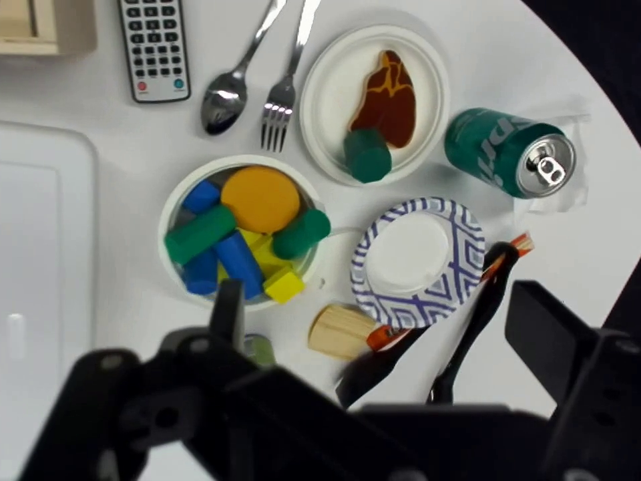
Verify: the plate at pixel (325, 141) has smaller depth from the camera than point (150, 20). Nope.
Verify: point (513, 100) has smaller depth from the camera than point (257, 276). Nope.
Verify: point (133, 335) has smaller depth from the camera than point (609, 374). Nope.
